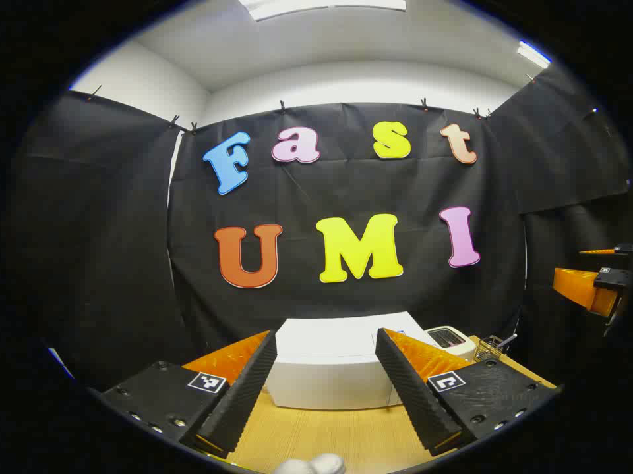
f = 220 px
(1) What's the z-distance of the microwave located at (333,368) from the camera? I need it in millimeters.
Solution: About 340 millimeters.
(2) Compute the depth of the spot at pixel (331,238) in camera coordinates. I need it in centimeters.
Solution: About 83.5 centimeters.
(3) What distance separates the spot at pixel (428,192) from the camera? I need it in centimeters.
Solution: About 81.5 centimeters.
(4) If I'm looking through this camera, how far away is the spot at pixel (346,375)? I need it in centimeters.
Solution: About 33.6 centimeters.
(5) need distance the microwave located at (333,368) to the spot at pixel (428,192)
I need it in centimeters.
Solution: About 84.3 centimeters.
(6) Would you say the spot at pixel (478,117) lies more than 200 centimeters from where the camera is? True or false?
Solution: False.
